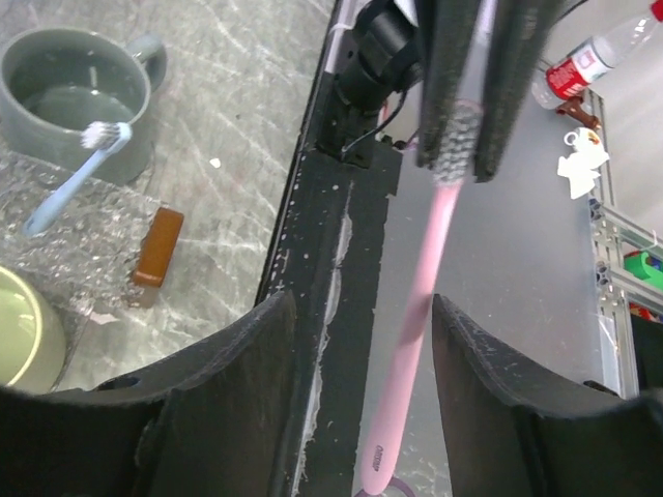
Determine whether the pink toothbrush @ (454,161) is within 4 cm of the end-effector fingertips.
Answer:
nope
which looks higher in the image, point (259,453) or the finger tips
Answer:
the finger tips
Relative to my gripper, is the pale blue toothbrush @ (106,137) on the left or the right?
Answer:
left
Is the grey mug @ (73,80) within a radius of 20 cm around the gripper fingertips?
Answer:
nope
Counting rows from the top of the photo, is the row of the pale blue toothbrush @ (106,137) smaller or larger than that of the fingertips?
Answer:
smaller
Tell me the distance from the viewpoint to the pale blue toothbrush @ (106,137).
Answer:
22.3 cm
